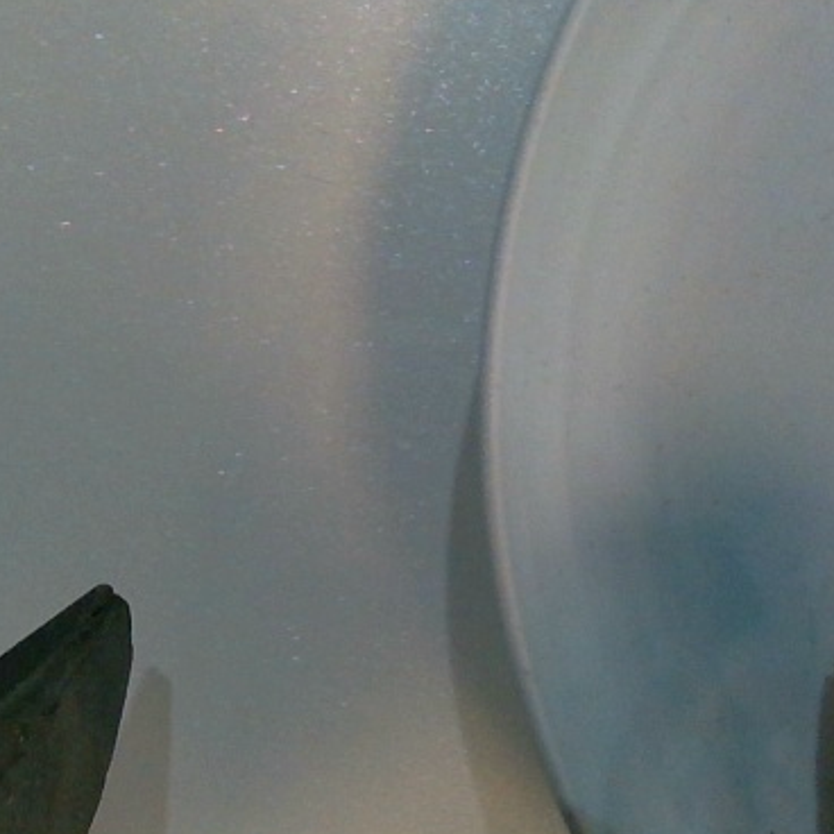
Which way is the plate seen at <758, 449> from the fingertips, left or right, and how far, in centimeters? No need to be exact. 3 centimeters right
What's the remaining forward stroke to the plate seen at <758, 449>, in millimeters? 19 millimeters
